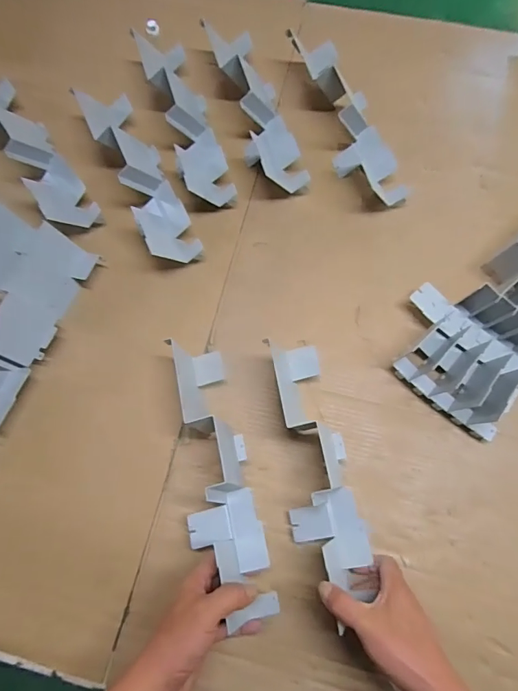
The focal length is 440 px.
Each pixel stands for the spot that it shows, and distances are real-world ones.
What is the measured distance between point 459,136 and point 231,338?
0.512 m

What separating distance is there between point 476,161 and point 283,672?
0.772 m

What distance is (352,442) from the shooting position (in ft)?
1.893

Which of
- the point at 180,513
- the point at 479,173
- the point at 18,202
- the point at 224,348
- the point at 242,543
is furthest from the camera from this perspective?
the point at 18,202

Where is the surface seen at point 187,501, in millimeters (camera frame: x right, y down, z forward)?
(-91, 199, 556)

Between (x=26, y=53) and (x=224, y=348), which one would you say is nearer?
(x=224, y=348)

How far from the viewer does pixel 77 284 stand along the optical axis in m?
0.635

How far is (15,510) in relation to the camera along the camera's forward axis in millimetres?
569

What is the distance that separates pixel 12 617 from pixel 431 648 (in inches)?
18.90

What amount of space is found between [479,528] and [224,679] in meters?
0.350

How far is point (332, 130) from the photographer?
723 millimetres

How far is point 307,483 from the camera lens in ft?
1.820

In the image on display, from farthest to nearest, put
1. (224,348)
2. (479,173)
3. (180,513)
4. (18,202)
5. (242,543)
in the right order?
(18,202), (479,173), (224,348), (180,513), (242,543)

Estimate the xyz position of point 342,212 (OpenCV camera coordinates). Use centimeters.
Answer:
(13.0, -20.7, 67.9)

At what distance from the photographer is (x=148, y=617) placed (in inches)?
20.21

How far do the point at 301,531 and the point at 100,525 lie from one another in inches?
10.44

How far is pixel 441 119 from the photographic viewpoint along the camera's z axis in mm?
734

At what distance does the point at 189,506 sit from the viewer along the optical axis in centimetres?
55.4

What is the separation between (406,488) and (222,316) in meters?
0.338

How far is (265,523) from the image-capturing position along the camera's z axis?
547 mm

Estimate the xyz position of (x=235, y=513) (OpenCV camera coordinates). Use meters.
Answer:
(-0.027, 0.195, 0.507)

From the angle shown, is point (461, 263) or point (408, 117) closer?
point (461, 263)

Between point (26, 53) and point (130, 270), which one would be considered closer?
point (130, 270)
